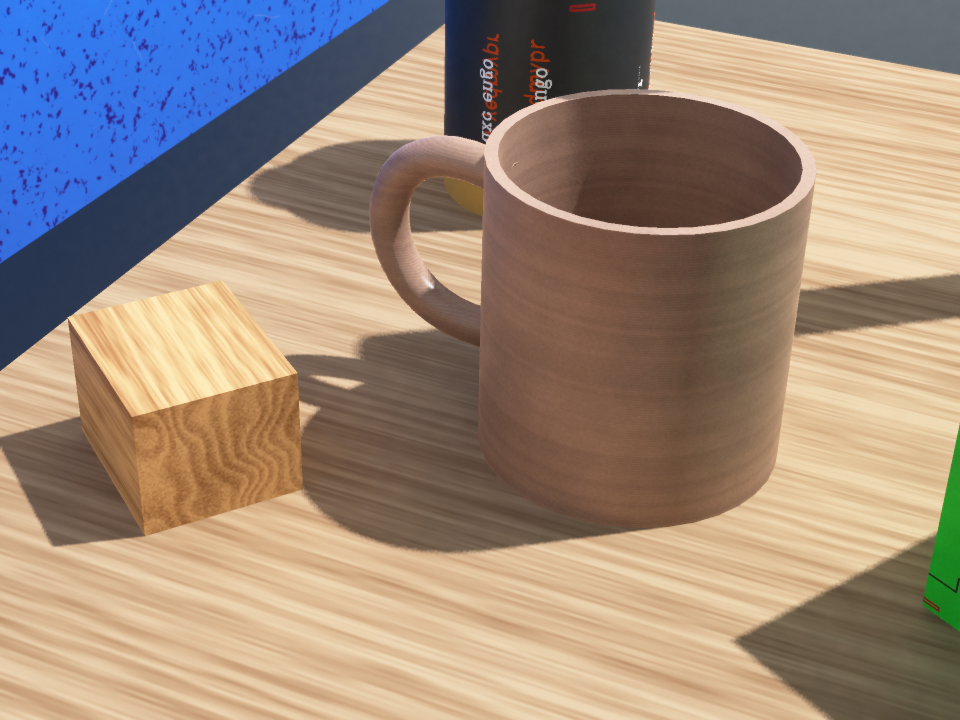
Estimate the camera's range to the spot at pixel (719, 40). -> 639 mm.
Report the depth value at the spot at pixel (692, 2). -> 675 mm.
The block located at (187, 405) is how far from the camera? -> 373 mm.
